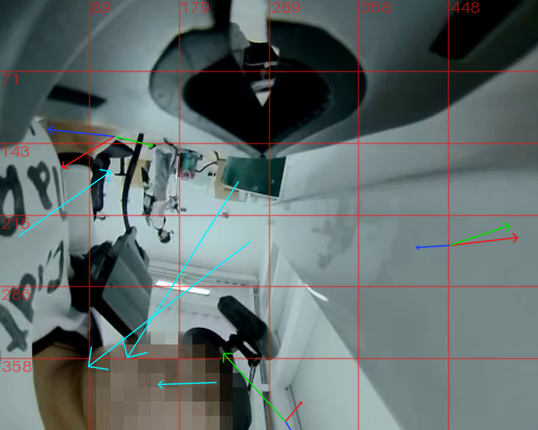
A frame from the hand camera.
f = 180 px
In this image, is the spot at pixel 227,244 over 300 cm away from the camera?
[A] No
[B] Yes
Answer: B
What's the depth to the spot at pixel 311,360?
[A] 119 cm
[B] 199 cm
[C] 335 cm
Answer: A
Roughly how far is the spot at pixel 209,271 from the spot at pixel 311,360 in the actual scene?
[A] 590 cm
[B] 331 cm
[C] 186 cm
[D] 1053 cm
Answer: B
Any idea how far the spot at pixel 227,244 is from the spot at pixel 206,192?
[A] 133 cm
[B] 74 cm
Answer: A
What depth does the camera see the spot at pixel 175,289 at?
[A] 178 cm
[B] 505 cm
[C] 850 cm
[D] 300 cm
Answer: D
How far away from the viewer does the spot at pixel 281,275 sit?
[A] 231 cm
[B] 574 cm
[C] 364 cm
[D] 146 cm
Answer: A
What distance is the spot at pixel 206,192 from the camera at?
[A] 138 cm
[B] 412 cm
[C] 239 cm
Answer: B
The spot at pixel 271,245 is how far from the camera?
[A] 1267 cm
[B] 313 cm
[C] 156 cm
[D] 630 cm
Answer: B
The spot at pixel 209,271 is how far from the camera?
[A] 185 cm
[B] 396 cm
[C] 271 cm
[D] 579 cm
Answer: B
